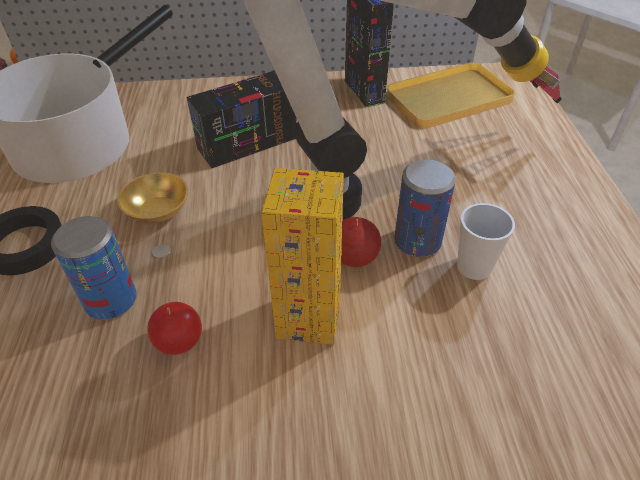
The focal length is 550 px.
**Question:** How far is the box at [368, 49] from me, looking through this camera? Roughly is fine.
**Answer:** 933 millimetres.

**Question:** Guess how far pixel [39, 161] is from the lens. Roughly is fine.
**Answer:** 841 millimetres.

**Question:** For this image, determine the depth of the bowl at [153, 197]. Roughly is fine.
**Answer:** 840 millimetres.

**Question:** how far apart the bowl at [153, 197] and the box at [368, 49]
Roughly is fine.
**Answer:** 431 millimetres.

